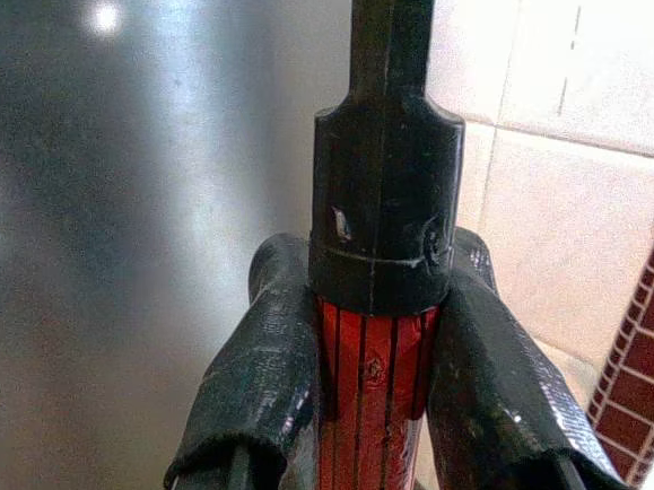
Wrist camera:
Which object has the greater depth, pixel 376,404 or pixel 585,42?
pixel 585,42

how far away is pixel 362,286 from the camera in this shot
6.8 centimeters

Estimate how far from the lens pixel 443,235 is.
6.8 centimeters

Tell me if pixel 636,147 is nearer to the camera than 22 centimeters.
nope

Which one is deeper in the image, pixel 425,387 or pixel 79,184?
pixel 79,184

